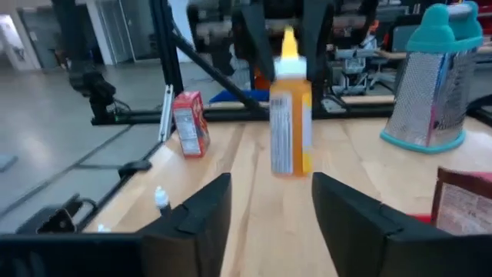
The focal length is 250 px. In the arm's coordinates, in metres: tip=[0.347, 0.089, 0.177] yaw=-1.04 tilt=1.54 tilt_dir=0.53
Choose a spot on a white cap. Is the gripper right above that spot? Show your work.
White cap: at (161, 197)
Spot straight below the gripper: below the picture
Offset right in the picture ≈ -0.141 m
Offset up in the picture ≈ 0.192 m
Picture right, in the arm's axes = (cos(yaw), sin(yaw)) = (cos(-1.04), sin(-1.04)) = (0.506, -0.862)
Picture up, in the arm's axes = (-sin(yaw), cos(yaw)) = (0.862, 0.506)
Move = offset right * picture right + offset up * picture up = -0.141 * (0.506, -0.862) + 0.192 * (0.862, 0.506) = (0.094, 0.219) m
New position = tip + move = (0.347, 0.089) + (0.094, 0.219) = (0.441, 0.308) m
Length of the move = sqrt(0.094^2 + 0.219^2) = 0.238 m
Lined up (within 0.02 m)? 0.238 >= 0.02, so no
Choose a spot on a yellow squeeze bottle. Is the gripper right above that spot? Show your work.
Yellow squeeze bottle: at (290, 118)
Spot straight below the gripper: below the picture
Offset right in the picture ≈ 0.025 m
Offset up in the picture ≈ 0.096 m
Picture right, in the arm's axes = (cos(yaw), sin(yaw)) = (cos(-1.04), sin(-1.04)) = (0.506, -0.862)
Picture up, in the arm's axes = (-sin(yaw), cos(yaw)) = (0.862, 0.506)
Move = offset right * picture right + offset up * picture up = 0.025 * (0.506, -0.862) + 0.096 * (0.862, 0.506) = (0.095, 0.027) m
New position = tip + move = (0.347, 0.089) + (0.095, 0.027) = (0.442, 0.116) m
Length of the move = sqrt(0.095^2 + 0.027^2) = 0.099 m
Lined up (within 0.02 m)? 0.099 >= 0.02, so no
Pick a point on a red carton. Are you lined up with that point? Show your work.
Red carton: at (190, 121)
Spot straight below the gripper: below the picture
Offset right in the picture ≈ -0.126 m
Offset up in the picture ≈ 0.359 m
Picture right, in the arm's axes = (cos(yaw), sin(yaw)) = (cos(-1.04), sin(-1.04)) = (0.506, -0.862)
Picture up, in the arm's axes = (-sin(yaw), cos(yaw)) = (0.862, 0.506)
Move = offset right * picture right + offset up * picture up = -0.126 * (0.506, -0.862) + 0.359 * (0.862, 0.506) = (0.246, 0.290) m
New position = tip + move = (0.347, 0.089) + (0.246, 0.290) = (0.593, 0.379) m
Length of the move = sqrt(0.246^2 + 0.290^2) = 0.380 m
Lined up (within 0.02 m)? 0.380 >= 0.02, so no
